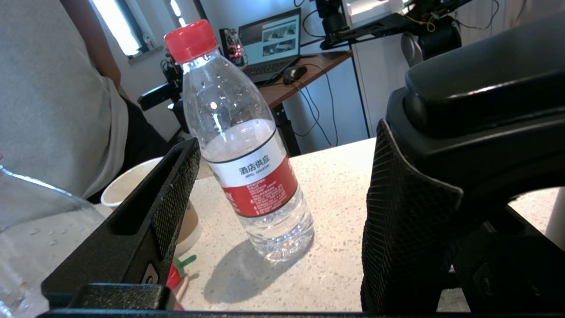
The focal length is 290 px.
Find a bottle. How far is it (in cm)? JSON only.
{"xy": [228, 116], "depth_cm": 20.2}
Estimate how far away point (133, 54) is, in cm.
303.3
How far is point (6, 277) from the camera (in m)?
0.109
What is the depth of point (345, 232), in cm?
27.5
